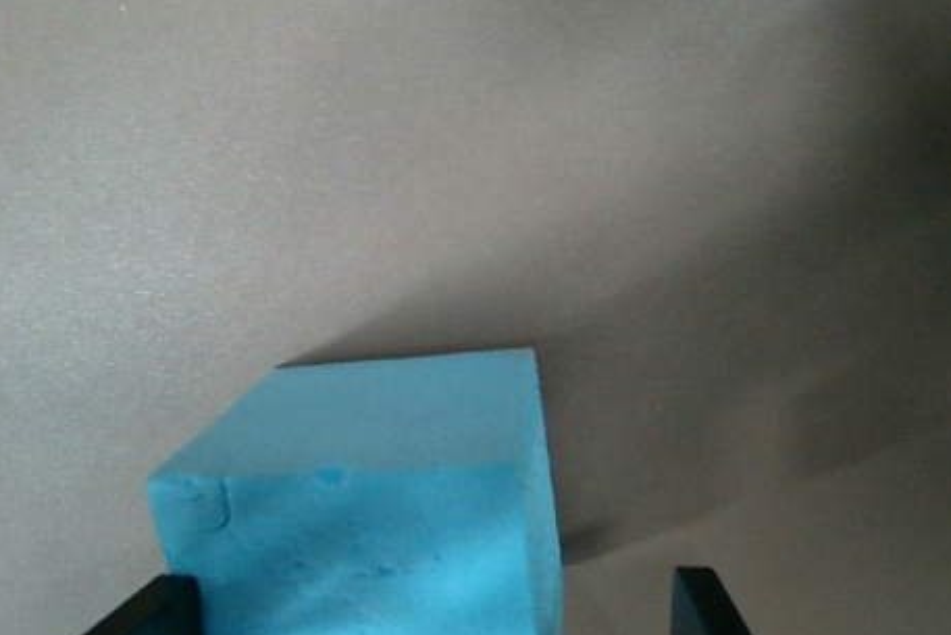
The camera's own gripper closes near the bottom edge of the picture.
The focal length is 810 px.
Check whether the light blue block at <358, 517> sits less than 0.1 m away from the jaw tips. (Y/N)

Y

